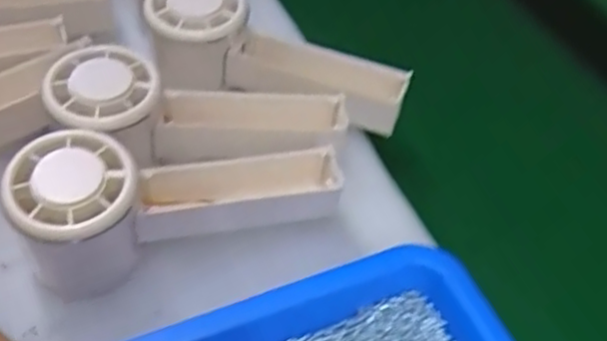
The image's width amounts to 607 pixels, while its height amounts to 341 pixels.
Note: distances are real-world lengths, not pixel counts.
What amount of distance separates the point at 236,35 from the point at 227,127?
0.054 metres

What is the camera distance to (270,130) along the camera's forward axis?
0.353 m

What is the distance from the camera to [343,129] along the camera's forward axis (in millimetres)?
353

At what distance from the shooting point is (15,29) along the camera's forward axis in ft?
1.209

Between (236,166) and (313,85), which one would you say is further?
(313,85)

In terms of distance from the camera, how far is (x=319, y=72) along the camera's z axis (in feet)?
1.193

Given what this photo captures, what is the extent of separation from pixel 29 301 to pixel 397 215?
0.221 meters

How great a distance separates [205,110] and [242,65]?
1.62 inches

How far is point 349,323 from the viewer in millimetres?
315

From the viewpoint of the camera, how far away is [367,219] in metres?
0.393

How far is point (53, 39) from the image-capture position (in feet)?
1.207

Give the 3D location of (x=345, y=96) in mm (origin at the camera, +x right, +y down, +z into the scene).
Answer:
(22, -40, 360)

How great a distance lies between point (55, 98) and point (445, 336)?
21.1cm

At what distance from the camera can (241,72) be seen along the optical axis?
0.378 m

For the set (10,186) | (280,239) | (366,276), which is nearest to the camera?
(10,186)

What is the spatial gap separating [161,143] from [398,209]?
0.164 metres

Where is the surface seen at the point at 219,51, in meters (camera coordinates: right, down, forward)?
(-0.046, -0.065, 0.367)

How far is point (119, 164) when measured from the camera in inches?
11.70

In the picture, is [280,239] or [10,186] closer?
[10,186]

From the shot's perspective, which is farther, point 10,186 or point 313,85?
point 313,85

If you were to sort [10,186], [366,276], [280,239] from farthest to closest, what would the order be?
[280,239] → [366,276] → [10,186]

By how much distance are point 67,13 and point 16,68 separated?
2.42 inches

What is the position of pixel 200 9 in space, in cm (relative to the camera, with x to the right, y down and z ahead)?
(-5.7, -8.9, 36.6)
